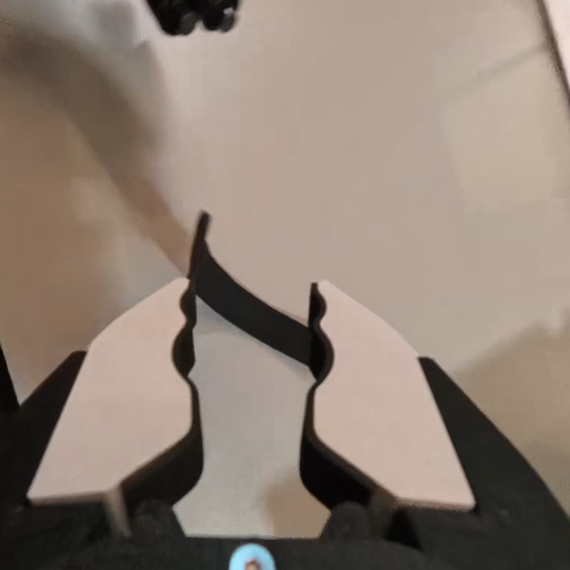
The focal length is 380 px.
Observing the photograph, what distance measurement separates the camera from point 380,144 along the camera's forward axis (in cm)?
28.0

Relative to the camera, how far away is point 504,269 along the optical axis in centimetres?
31.0

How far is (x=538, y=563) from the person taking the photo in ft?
0.186

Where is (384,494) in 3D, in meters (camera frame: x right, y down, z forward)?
(0.016, 0.036, 0.064)

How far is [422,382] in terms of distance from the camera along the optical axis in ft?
0.291

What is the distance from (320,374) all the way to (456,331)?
0.210 meters

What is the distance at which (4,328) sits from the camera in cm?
17.1

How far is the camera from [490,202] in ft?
1.033

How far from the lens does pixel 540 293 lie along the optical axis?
32.2cm

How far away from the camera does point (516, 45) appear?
35.3 cm

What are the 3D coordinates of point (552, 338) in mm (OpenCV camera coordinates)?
(208, 45, 319)

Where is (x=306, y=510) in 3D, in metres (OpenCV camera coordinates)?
(0.011, 0.133, 0.217)

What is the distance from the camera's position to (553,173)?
349 mm
